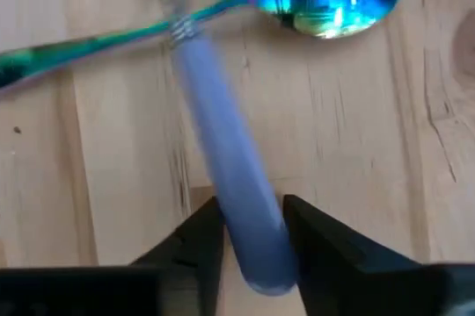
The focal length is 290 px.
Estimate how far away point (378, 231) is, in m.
0.105
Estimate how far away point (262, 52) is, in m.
0.107
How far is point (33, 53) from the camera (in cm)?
11.4
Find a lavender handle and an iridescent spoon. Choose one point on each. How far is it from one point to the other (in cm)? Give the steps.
Lavender handle: at (258, 232), depth ≈ 8.4 cm
Iridescent spoon: at (326, 18), depth ≈ 9.7 cm
Gap across the image ≈ 7.4 cm
Depth gap = 9.7 − 8.4 = 1.3 cm
Straight-line distance = √(gap across the image² + depth gap²) = √(7.4² + 1.3²) = 7.5 cm
